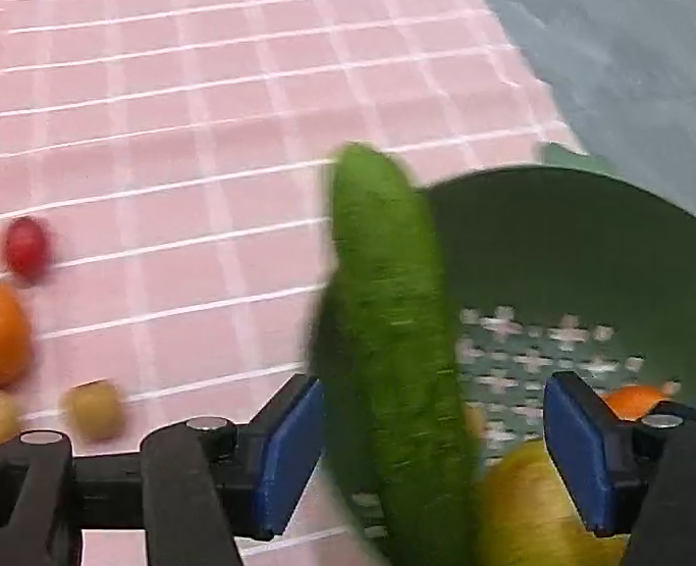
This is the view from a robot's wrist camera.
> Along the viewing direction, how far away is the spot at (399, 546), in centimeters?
23.7
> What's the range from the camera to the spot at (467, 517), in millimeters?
237
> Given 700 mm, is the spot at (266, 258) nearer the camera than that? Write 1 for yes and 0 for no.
1
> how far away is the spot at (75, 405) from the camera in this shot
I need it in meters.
0.292
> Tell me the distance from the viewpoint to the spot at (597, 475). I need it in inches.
4.0
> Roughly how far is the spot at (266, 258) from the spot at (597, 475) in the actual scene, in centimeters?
27.2
